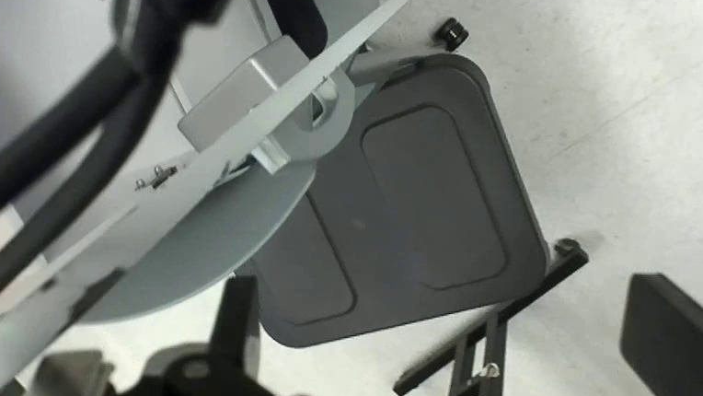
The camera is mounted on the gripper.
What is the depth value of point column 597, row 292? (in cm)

148.4

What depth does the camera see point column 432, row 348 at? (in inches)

60.1

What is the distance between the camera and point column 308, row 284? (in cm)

131.0

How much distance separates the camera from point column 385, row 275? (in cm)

126.7

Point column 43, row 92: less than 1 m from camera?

Yes.

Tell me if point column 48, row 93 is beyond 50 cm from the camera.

Yes.

